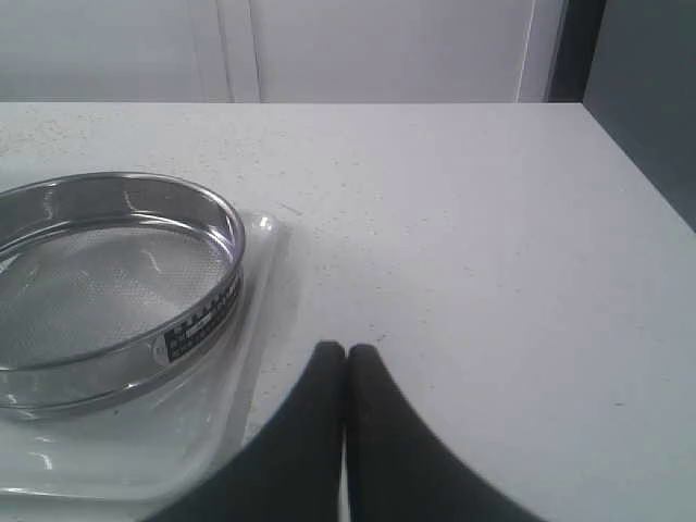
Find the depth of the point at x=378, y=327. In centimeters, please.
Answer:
Somewhere near 37.6 centimeters.
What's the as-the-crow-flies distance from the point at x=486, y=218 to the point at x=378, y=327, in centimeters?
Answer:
Roughly 17.2 centimeters in a straight line.
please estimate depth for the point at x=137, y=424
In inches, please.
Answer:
12.4 inches, roughly.
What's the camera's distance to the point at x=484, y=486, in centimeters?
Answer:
The camera is 6.7 centimeters from the point at x=484, y=486.
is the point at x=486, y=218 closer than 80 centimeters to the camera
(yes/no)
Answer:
Yes.
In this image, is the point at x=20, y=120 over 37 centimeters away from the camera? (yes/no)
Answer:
Yes.
